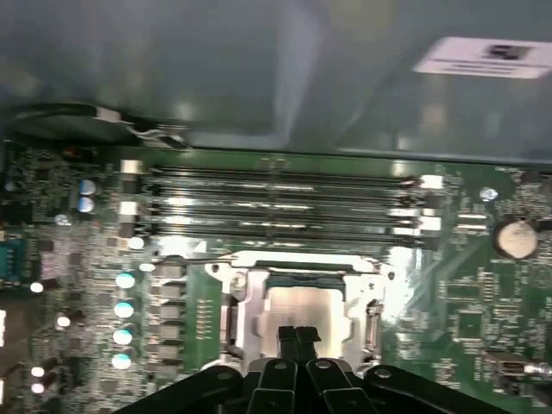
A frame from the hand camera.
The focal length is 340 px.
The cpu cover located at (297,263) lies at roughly 0.181 m from the camera.
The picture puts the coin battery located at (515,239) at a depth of 0.181 m.
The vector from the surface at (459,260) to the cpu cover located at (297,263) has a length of 0.089 m.
